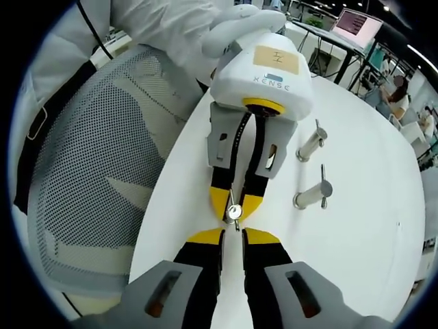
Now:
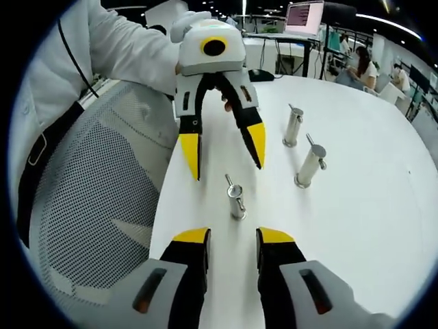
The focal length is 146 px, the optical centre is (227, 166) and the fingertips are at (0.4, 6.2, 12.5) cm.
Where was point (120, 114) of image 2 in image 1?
[135, 78]
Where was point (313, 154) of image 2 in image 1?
[319, 190]
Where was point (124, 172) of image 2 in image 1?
[130, 136]
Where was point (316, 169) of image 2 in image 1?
[316, 201]
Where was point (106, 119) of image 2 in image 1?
[118, 81]
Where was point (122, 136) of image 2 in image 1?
[133, 98]
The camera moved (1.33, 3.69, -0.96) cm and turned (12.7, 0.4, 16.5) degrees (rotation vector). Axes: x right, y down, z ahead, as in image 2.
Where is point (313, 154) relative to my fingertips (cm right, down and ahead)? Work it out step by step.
In image 1: (319, 190)
Lens distortion: noticeable, but triangulation still works here
Corrected for the turn = (319, 190) rotated by (-12.7, -0.4, -16.5) degrees = (329, 195)
Parallax in y = 195 - 154 = 41 px
Pixels from centre = 195 - 166 = 29 px
Depth = (focal length * move down - pixels from centre * move ahead) / parallax = (146 * 3.69 - 29 * (-0.96)) / 41 = (538.74 - (-27.84)) / 41 = 566.58 / 41 = 13.8 cm
Right of the camera ≈ 9.3 cm
Down from the camera ≈ -1.3 cm
From the fingertips = (right, down, depth) - fingertips = (9.3, -1.3, 13.8) - (0.4, 6.2, 12.5) = (8.9, -7.5, 1.3) cm
Between the fingers? no
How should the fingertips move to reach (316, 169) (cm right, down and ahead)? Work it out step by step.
In image 1: (316, 201)
Lens distortion: noticeable, but triangulation still works here
Corrected for the turn = (316, 201) rotated by (-12.7, -0.4, -16.5) degrees = (331, 208)
Parallax in y = 208 - 169 = 39 px
Pixels from centre = 208 - 166 = 42 px
Depth = (focal length * move down - pixels from centre * move ahead) / parallax = (146 * 3.69 - 42 * (-0.96)) / 39 = (538.74 - (-40.32)) / 39 = 579.06 / 39 = 14.8 cm
Right of the camera ≈ 10.5 cm
Down from the camera ≈ 0.4 cm
From the fingertips = (right, down, depth) - fingertips = (10.5, 0.4, 14.8) - (0.4, 6.2, 12.5) = (10.1, -5.8, 2.3) cm
Between the fingers? no
